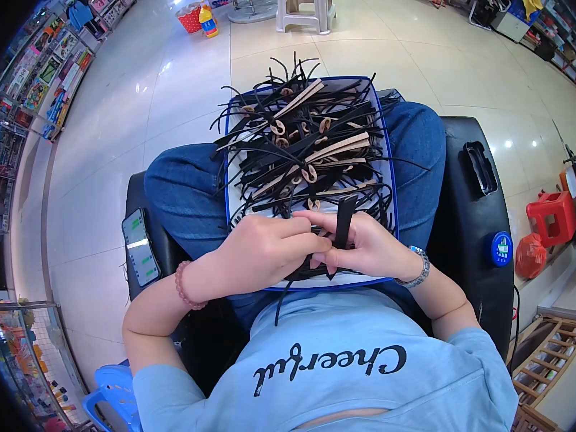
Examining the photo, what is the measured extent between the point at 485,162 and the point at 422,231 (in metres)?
0.212

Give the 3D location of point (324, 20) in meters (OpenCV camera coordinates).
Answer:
(0.201, -1.267, 0.996)

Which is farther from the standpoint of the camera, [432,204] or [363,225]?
[432,204]

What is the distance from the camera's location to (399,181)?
0.341 meters

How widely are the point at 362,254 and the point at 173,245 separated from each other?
0.372 metres

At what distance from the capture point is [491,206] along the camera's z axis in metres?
0.303

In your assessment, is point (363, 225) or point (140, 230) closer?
point (363, 225)

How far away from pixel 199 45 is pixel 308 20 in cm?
83.1

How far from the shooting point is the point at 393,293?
35.5 cm

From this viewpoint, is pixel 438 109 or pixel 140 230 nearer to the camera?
pixel 140 230

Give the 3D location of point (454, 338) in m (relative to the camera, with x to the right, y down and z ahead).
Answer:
(0.219, 0.166, 0.199)

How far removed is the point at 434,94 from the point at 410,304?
1.234 metres

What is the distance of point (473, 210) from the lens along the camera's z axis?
1.038ft

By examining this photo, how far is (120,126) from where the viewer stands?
3.959 feet

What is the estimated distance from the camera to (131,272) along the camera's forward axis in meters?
0.378

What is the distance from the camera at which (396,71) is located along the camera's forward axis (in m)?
0.990

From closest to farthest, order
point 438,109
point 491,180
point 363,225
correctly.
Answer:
point 363,225
point 491,180
point 438,109

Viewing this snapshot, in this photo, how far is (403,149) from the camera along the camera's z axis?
0.324 metres

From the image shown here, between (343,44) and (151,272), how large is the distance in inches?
59.25

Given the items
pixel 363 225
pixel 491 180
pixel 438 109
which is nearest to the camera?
pixel 363 225

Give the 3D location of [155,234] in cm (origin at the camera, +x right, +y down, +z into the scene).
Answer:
(-27.8, 3.8, 40.3)

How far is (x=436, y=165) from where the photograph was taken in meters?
0.319

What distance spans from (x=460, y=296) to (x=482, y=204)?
194 millimetres
